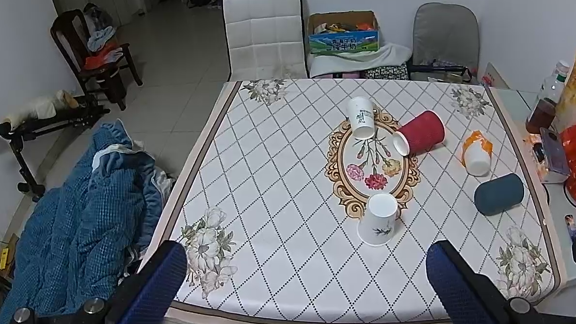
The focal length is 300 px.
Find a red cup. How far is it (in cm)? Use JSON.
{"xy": [419, 135], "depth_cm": 64.1}
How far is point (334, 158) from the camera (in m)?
0.688
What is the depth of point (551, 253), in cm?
45.6
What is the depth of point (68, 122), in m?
1.791
